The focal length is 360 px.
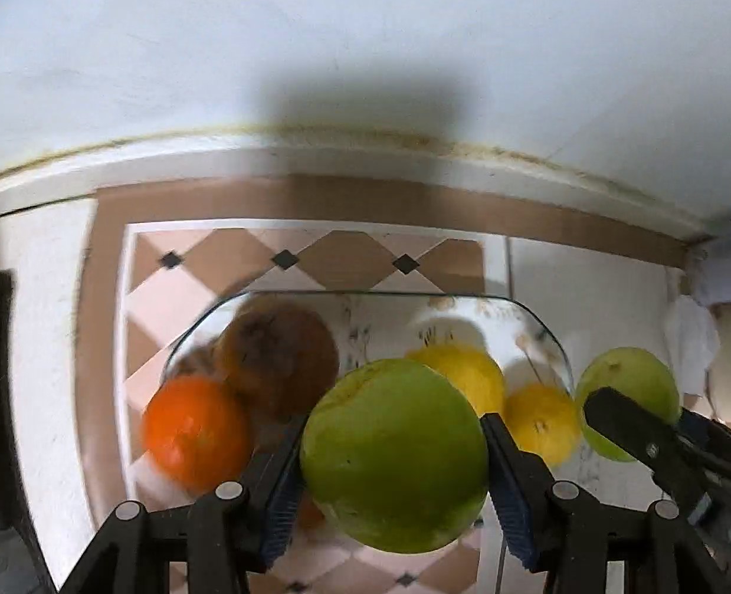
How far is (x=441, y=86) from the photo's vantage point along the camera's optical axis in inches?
6.68

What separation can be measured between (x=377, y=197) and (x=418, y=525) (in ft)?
0.73

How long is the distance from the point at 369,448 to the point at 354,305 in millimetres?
148

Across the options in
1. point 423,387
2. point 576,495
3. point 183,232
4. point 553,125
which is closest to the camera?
point 576,495

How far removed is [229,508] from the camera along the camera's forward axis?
6.5cm

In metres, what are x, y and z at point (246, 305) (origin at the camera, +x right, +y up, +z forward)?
(-0.072, -0.005, 0.210)

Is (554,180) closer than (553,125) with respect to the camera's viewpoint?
No

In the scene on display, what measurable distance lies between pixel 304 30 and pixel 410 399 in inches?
6.18

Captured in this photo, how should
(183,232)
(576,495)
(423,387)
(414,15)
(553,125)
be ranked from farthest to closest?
(183,232) → (553,125) → (414,15) → (423,387) → (576,495)

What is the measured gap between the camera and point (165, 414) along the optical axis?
15.5cm

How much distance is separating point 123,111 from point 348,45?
5.44 inches

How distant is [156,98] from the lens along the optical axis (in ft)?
0.52

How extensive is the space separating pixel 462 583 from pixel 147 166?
1.300 ft

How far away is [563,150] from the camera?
219 millimetres

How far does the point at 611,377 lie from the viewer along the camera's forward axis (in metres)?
0.12

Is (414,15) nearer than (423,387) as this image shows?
No

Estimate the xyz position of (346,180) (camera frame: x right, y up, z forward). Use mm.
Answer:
(-15, 86, 258)

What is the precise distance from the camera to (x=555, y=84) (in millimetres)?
152

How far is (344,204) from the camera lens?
0.26m

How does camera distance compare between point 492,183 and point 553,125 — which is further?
point 492,183

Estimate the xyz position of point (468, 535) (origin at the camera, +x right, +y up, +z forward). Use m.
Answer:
(0.076, -0.183, 0.226)

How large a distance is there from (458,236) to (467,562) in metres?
0.26

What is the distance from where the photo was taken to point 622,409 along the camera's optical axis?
0.339 ft
